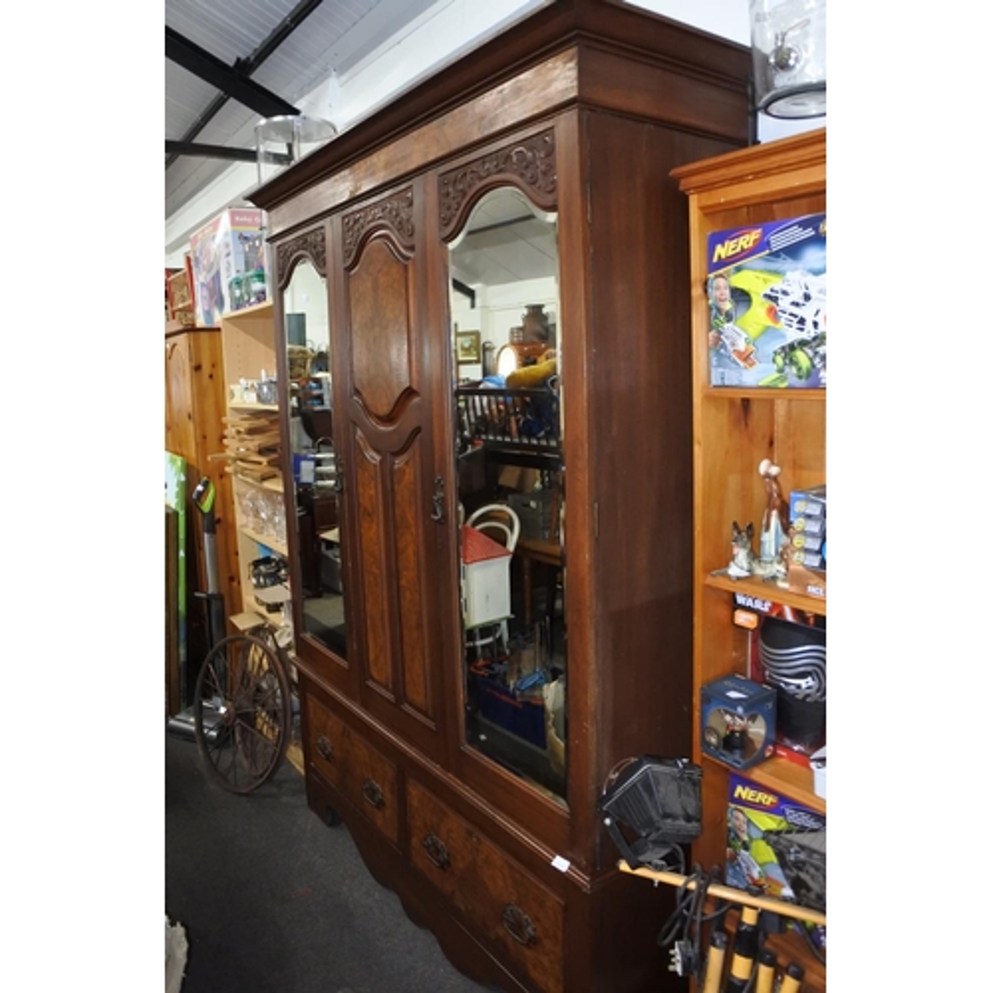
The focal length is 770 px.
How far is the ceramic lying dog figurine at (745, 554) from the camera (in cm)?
144.1
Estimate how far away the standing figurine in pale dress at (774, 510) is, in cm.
145.8
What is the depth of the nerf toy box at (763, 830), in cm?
147.3
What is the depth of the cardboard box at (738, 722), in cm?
144.4
